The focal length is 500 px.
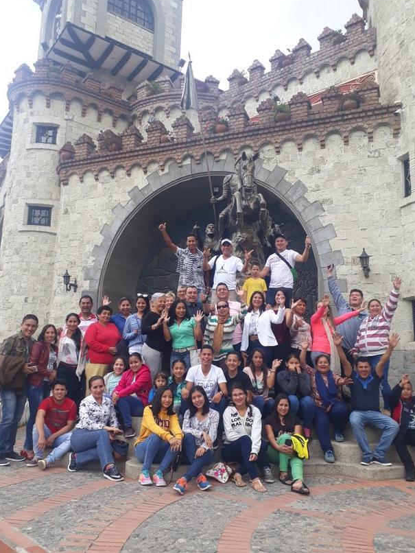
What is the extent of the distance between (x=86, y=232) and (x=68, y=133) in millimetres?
4204

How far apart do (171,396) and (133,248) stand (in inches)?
402

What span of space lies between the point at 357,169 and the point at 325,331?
648 centimetres

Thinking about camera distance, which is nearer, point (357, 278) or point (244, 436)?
point (244, 436)

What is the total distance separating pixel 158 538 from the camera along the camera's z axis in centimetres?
399

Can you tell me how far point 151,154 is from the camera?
1480cm

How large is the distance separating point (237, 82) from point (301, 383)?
50.5ft

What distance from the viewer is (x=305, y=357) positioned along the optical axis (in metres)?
7.02

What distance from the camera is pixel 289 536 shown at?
404 cm

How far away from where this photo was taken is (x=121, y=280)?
1560 cm

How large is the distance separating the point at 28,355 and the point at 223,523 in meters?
3.72

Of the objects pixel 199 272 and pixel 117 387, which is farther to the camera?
pixel 199 272

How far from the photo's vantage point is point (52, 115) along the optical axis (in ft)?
56.6

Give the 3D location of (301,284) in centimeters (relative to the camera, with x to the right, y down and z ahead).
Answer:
(254, 21, 1339)

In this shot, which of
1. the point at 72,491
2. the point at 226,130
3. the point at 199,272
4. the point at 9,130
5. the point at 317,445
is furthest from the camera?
the point at 9,130

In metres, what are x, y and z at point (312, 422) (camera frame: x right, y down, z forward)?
(1.38, 1.91, 6.49)

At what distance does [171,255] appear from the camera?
641 inches

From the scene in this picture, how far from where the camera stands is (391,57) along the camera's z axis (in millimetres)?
12477

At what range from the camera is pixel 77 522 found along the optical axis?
436 cm

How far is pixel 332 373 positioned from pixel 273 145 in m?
8.04

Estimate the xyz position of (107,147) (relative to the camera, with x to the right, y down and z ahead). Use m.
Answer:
(-3.11, -3.99, 15.46)

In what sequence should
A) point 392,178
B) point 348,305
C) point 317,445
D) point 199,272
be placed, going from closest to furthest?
point 317,445
point 348,305
point 199,272
point 392,178

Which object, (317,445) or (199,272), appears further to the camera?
(199,272)
